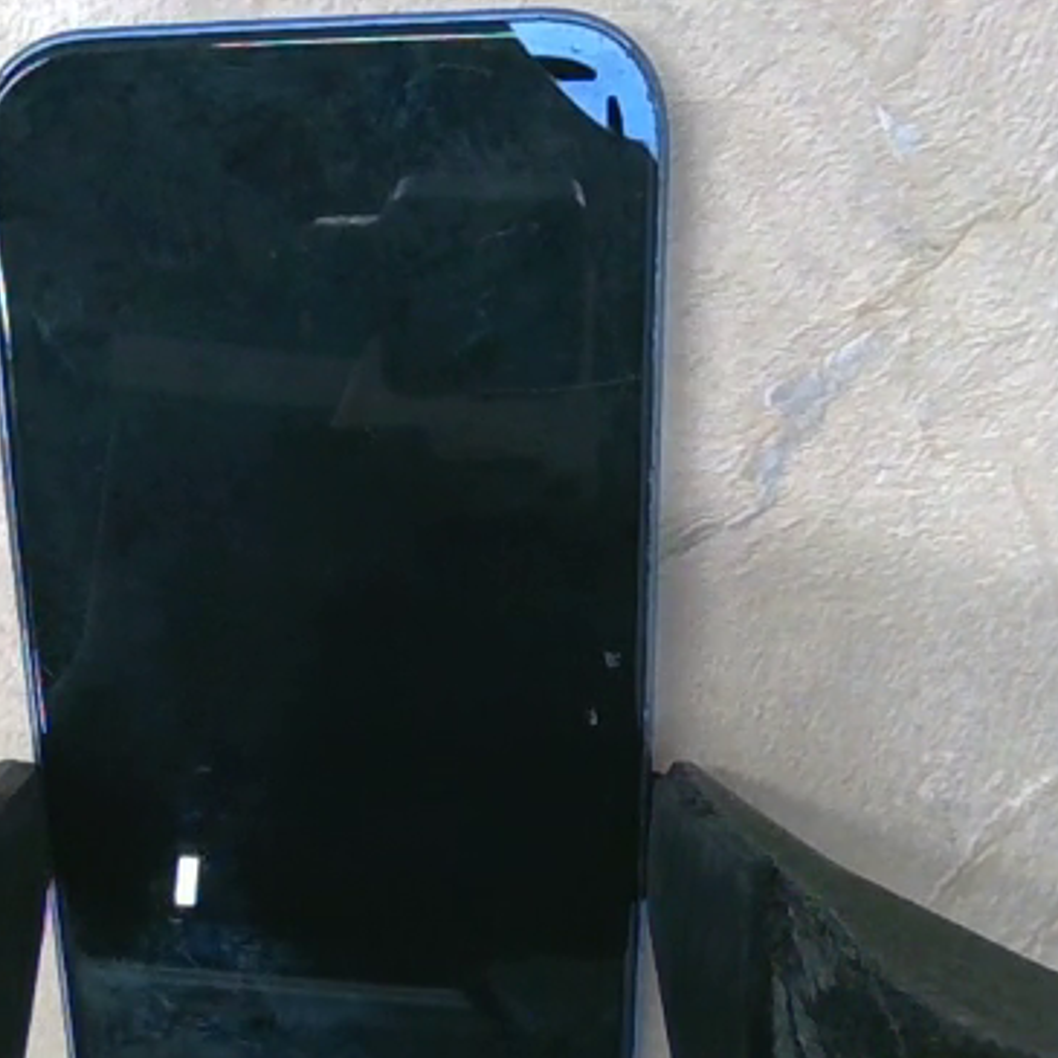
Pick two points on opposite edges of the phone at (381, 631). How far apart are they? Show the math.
Real size ≈ 7.0 cm
Edge pixels: (27, 631), (647, 631)
Size in pixels = 647 - 27 = 620 px
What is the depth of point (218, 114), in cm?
12.5
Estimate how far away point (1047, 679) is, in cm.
14.0
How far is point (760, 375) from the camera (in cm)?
13.6
